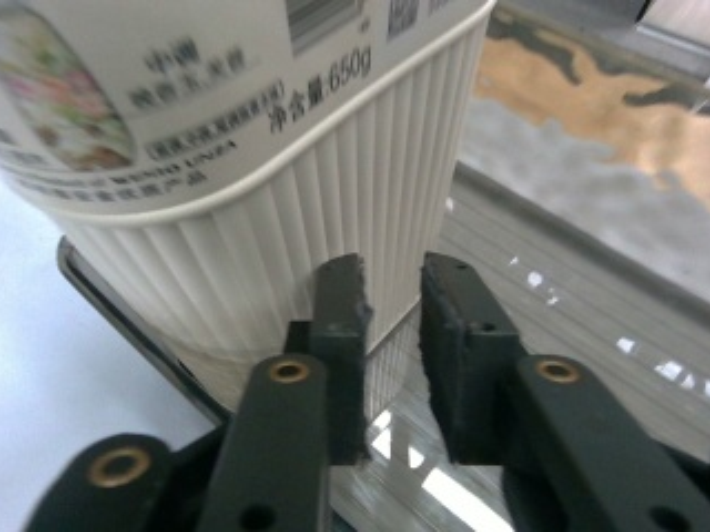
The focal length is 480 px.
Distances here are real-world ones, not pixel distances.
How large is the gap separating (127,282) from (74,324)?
0.418 feet

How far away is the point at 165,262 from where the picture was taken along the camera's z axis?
7.5 centimetres

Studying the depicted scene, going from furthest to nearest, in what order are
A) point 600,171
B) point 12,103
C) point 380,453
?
point 600,171 > point 380,453 > point 12,103

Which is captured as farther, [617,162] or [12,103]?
[617,162]

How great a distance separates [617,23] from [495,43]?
1.473 meters

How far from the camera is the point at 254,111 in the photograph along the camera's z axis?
0.062 meters

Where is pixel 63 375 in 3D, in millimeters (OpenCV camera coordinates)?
(-108, 41, 176)

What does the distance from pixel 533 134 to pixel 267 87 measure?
0.152 meters

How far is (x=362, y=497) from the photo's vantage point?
0.151 meters

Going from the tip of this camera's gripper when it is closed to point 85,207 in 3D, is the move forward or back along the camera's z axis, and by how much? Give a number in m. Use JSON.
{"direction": "back", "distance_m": 0.051}

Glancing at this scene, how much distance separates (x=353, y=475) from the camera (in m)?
0.155

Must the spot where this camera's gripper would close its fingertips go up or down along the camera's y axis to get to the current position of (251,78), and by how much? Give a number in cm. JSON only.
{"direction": "up", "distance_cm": 2.9}

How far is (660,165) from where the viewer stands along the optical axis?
16.1 centimetres

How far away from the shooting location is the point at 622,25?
1331mm

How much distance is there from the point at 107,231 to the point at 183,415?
11.9 cm

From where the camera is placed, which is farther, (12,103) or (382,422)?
(382,422)

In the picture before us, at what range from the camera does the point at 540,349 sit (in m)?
0.177

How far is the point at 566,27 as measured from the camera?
0.152 metres

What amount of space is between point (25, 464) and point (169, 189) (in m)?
0.153

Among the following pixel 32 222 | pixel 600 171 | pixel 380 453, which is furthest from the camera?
pixel 32 222

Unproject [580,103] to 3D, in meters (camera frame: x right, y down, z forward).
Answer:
(0.077, -0.056, 0.165)

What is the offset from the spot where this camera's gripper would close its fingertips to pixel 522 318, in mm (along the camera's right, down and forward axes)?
(56, 13, 71)

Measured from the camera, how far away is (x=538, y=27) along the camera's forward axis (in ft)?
0.515

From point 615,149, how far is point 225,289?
153 millimetres

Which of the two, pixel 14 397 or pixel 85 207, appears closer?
pixel 85 207

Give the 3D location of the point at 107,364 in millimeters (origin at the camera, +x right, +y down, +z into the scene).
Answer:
(-92, 37, 178)

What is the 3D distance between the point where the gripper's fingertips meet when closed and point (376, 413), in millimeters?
69
